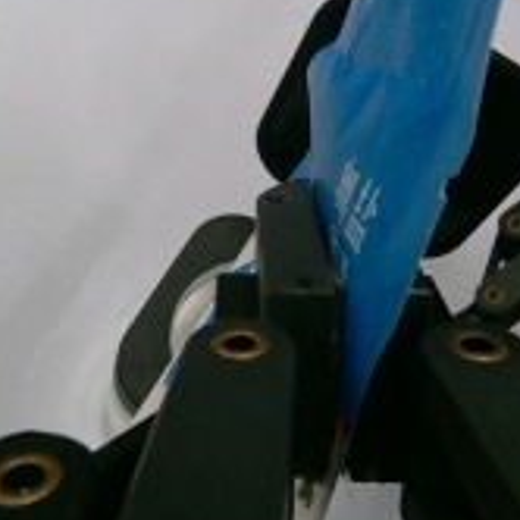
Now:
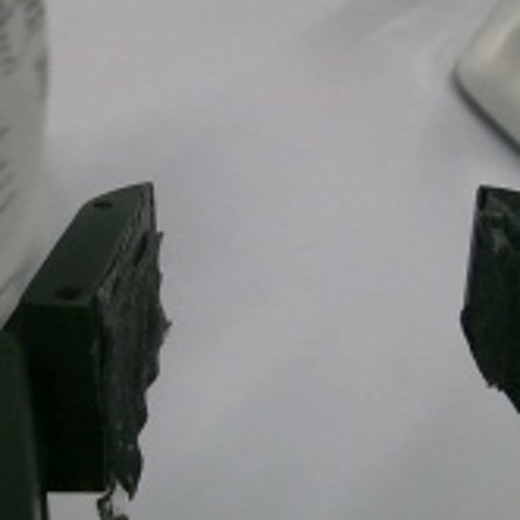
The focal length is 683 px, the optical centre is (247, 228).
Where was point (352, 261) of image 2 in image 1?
out of view
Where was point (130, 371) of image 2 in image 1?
on the gripper
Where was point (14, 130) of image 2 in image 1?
out of view
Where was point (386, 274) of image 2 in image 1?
out of view
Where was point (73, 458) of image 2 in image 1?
on the gripper
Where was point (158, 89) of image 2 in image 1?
out of view
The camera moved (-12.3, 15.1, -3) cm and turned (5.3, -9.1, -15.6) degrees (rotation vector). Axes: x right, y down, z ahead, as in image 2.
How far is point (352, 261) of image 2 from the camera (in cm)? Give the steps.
Match in image 1: out of view, so can't triangulate
Depth ~ 24.1 cm
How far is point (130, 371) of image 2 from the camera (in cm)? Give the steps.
Match in image 1: it moves with the camera, so can't triangulate
Depth ~ 8.8 cm
